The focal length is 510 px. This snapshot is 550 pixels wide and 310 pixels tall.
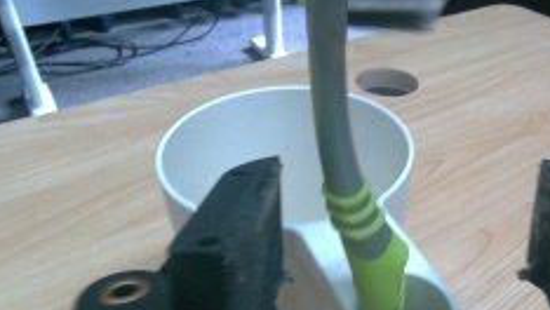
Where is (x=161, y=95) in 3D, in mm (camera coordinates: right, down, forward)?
(-80, -43, 389)

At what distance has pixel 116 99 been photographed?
0.386 meters

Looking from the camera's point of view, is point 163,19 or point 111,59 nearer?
point 111,59

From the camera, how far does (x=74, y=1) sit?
1.496 metres

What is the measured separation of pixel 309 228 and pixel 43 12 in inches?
60.60

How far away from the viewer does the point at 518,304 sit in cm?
21.2

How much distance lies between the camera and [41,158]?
1.076 ft

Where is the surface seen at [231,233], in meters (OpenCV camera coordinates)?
(-0.006, 0.011, 0.072)

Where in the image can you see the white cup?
(285, 153)

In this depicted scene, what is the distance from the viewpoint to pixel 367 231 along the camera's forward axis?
0.079 m

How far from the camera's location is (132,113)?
1.210 feet

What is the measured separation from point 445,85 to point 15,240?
30.1 cm

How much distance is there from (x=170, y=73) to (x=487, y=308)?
1629 millimetres

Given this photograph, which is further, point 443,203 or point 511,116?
point 511,116

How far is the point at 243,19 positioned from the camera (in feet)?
7.042

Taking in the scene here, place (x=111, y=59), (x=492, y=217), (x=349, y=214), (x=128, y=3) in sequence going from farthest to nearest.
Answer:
(x=111, y=59), (x=128, y=3), (x=492, y=217), (x=349, y=214)

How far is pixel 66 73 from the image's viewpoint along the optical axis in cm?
176.0

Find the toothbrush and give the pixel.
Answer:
(346, 153)

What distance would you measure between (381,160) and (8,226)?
0.203m
